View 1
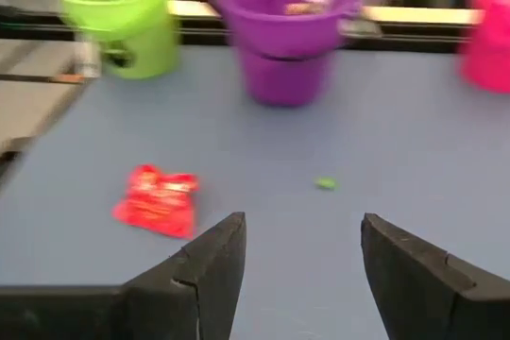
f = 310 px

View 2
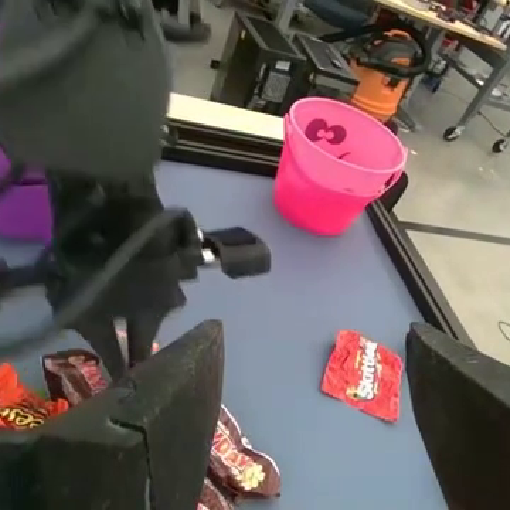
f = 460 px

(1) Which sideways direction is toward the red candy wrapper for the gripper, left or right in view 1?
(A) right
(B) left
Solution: (B) left
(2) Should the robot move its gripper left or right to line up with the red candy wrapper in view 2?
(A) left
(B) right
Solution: (B) right
